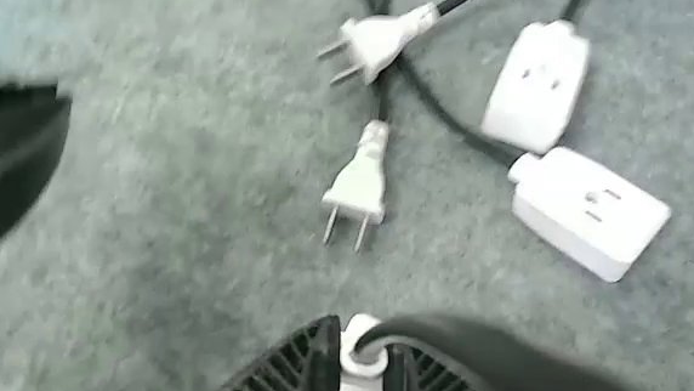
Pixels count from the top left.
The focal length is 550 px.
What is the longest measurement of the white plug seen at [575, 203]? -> About 2.2 inches.
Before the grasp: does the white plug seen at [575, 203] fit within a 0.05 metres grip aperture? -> Yes
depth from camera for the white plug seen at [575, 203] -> Depth: 7.9 inches.
